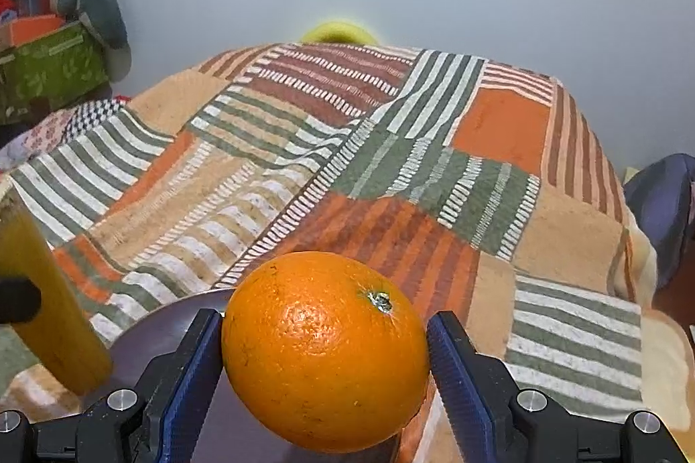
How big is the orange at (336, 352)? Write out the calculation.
Actual size ≈ 5.5 cm
Endpoints: (222, 352), (427, 352)
Size in pixels = 427 − 222 = 205 px
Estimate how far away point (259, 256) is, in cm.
33.6
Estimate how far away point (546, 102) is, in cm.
53.5
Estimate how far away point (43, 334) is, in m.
0.141
